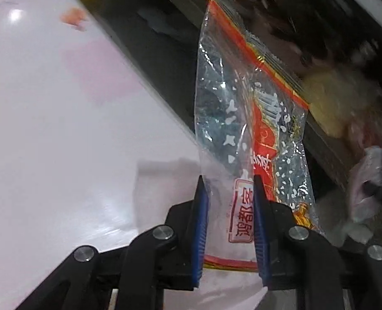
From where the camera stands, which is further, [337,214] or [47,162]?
[337,214]

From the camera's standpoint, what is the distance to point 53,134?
22.7 cm

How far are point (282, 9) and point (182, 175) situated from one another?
0.62m

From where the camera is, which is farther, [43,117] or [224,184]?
[43,117]

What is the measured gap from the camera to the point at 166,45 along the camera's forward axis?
106.1cm

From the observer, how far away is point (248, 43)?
0.15 meters

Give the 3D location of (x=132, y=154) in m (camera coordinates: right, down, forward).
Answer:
(-0.058, 0.000, 0.252)

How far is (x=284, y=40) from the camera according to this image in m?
0.54

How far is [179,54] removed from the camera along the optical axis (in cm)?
106.2

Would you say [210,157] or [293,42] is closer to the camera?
[210,157]

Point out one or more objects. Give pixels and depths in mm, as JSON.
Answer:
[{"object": "bench", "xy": [17, 93], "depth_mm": 226}]

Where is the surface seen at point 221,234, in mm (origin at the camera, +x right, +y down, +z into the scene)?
(15, 42, 132)

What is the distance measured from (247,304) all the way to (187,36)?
3.660ft

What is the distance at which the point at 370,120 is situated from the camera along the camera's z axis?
52.3cm

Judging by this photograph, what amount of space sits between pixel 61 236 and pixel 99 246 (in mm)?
34

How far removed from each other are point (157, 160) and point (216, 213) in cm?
13.8

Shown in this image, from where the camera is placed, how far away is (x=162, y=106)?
0.29 m

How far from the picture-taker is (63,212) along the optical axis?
19.9cm
